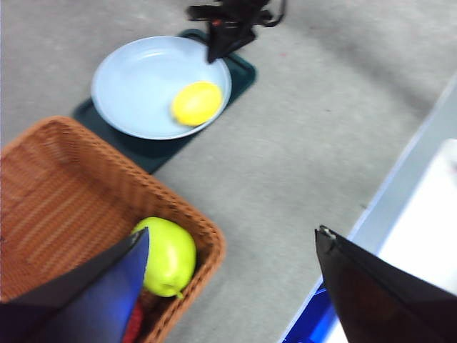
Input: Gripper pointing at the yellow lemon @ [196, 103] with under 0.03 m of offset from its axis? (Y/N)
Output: N.
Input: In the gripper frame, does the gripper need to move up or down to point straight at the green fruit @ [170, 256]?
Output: Down.
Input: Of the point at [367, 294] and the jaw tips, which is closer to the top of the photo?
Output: The jaw tips.
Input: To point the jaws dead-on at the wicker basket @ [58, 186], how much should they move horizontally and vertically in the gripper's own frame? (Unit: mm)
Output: Left by 236 mm / down by 100 mm.
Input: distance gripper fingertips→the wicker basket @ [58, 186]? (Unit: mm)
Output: Around 392 mm.
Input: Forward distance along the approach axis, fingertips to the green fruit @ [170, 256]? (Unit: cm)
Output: Around 16.9 cm.
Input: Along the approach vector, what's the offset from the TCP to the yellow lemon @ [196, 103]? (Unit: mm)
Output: Around 365 mm.
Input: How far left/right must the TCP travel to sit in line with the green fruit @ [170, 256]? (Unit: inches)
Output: Left by 2.5 in.
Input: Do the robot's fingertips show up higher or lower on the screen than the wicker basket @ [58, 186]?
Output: Lower.
